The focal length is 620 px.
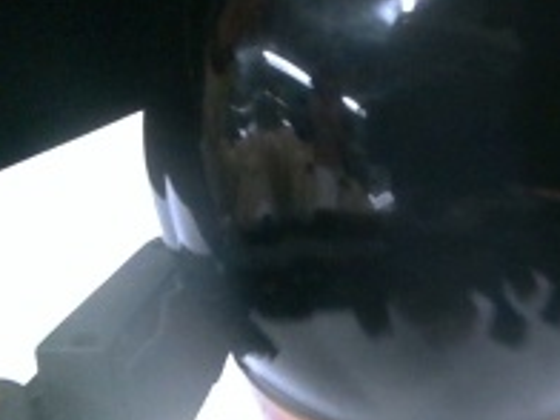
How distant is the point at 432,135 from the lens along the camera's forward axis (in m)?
0.048

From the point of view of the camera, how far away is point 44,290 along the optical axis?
1.084 feet

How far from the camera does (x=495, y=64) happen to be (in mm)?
47

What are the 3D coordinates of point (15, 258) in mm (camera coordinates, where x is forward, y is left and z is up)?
(358, 137, -26)

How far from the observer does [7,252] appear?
0.366 m

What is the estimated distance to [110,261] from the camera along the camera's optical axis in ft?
1.110

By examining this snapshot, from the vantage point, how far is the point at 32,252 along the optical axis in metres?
0.360

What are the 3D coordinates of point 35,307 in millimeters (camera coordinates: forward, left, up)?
(320, 113, -46)

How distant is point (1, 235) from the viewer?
1.253 feet

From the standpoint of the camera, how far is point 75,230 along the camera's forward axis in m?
0.370

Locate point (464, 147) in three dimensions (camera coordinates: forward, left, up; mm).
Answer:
(48, -15, 5)

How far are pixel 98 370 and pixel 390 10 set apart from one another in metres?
0.045

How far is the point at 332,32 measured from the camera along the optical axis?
0.163 feet
